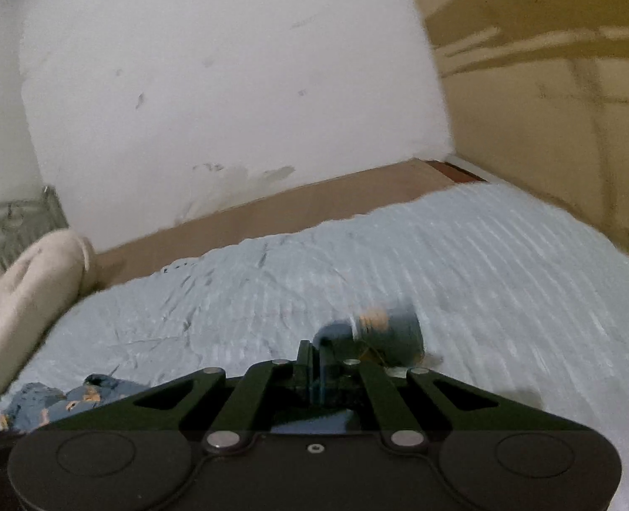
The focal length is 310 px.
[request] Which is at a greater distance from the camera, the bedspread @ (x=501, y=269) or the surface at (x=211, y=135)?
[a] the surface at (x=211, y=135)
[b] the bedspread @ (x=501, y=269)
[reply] a
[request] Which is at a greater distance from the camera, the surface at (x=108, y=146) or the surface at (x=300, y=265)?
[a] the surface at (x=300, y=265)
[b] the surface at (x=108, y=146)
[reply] b
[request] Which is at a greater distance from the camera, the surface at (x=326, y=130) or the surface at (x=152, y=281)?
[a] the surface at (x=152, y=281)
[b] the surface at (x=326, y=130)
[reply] b
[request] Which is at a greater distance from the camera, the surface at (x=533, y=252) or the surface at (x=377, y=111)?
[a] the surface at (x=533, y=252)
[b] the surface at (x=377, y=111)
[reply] b
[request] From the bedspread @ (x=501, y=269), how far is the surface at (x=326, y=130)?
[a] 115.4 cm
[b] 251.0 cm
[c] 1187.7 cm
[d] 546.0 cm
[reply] a
